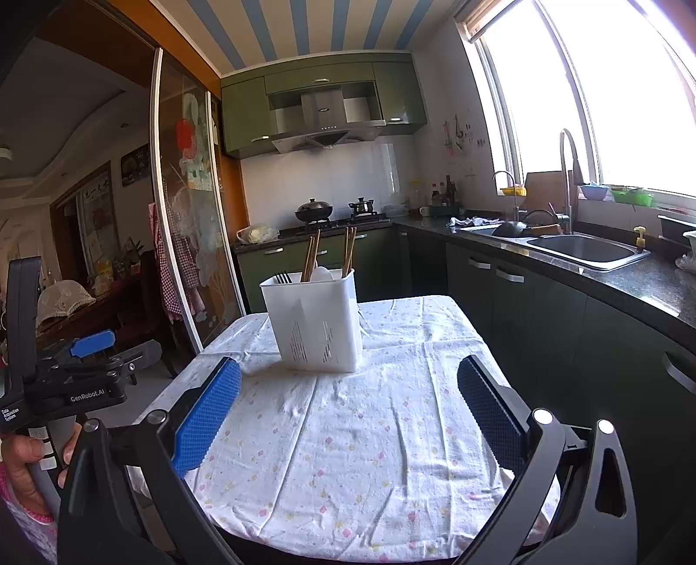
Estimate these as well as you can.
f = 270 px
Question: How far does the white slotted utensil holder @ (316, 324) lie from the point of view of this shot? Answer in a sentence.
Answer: I'd say 40 cm.

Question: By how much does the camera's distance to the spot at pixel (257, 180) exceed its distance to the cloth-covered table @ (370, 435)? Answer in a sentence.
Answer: It's 206 cm deeper.

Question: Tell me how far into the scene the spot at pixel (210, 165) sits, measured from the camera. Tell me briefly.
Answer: Roughly 165 cm from the viewpoint.

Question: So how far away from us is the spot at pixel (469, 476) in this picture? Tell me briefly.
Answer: About 20 cm from the camera.

